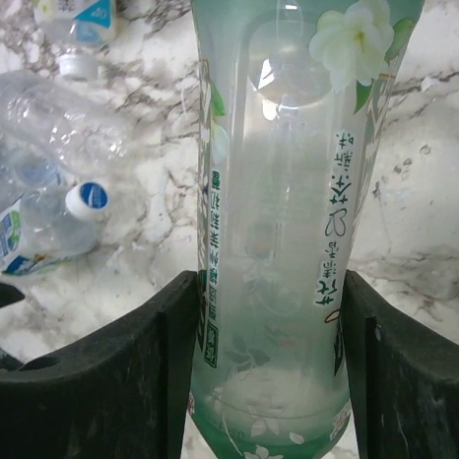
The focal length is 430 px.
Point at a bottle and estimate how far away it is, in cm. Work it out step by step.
Location: (43, 231)
Endpoints: (27, 193), (44, 269)
Apparent span = √((44 - 27)² + (269 - 193)²) = 78 px
Physical span ≈ 7.1 cm
Depth = focal length × physical span / apparent span = 430 × 7.1 / 78 = 39.1 cm
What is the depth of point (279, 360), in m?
0.125
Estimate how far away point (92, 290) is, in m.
0.423
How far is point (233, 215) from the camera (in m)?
0.117
